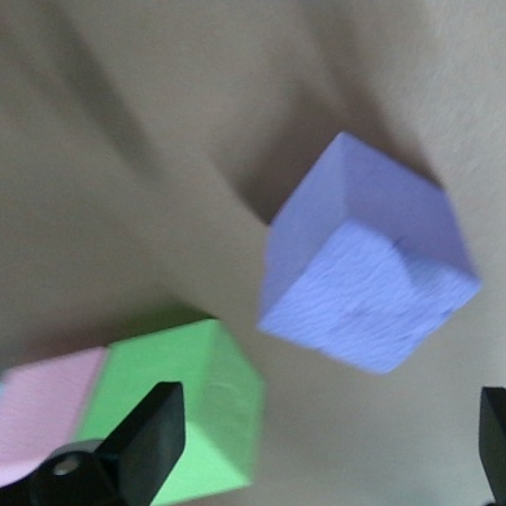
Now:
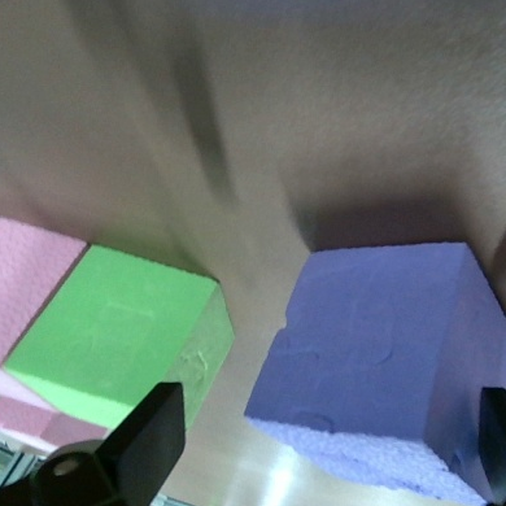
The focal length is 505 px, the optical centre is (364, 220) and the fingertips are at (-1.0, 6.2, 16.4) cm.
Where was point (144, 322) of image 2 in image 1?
[167, 372]
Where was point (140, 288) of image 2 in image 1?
[155, 351]
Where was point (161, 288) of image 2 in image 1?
[171, 343]
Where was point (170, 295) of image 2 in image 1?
[179, 344]
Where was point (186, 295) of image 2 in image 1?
[192, 338]
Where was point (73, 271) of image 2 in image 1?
[101, 367]
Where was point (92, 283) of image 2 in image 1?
[118, 367]
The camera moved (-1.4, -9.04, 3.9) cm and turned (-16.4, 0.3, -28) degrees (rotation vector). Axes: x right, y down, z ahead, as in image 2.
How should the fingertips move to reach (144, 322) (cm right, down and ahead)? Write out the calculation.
Match in image 1: (167, 372)
Lens distortion: small
Corrected for the turn = (167, 372) rotated by (16.4, -0.3, 28) degrees = (154, 121)
Shift in y = 121 − 322 = -201 px
Pixels from centre = 121 − 220 = -99 px
Depth = (focal length × move down − pixels from centre × move ahead) ÷ shift = (505 × (-9.04) − (-99) × 3.9) ÷ (-201) = (-4565.2 − (-386.1)) ÷ (-201) = -4179.1 ÷ (-201) = 20.8 cm
Right of the camera = (x − centre x) × depth ÷ focal length = (144 − 364) × 20.8 ÷ 505 = -9.1 cm
Down from the camera = (y − centre y) × depth ÷ focal length = (322 − 220) × 20.8 ÷ 505 = 4.2 cm
Offset = (right, down, depth) − fingertips = (-9.1, 4.2, 20.8) − (-1.0, 6.2, 16.4) = (-8.1, -2.0, 4.4) cm
If I closed now, would that point be between the fingertips? no
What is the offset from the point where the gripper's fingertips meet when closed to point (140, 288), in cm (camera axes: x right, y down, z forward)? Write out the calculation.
Match in image 1: (155, 351)
Lens distortion: small
Corrected for the turn = (155, 351) rotated by (16.4, -0.3, 28) degrees = (150, 96)
Shift in y = 96 − 288 = -192 px
Pixels from centre = 96 − 220 = -124 px
Depth = (focal length × move down − pixels from centre × move ahead) ÷ shift = (505 × (-9.04) − (-124) × 3.9) ÷ (-192) = (-4565.2 − (-483.6)) ÷ (-192) = -4081.6 ÷ (-192) = 21.3 cm
Right of the camera = (x − centre x) × depth ÷ focal length = (140 − 364) × 21.3 ÷ 505 = -9.4 cm
Down from the camera = (y − centre y) × depth ÷ focal length = (288 − 220) × 21.3 ÷ 505 = 2.9 cm
Offset = (right, down, depth) − fingertips = (-9.4, 2.9, 21.3) − (-1.0, 6.2, 16.4) = (-8.4, -3.3, 4.9) cm
If I closed now, would that point be between the fingertips? no
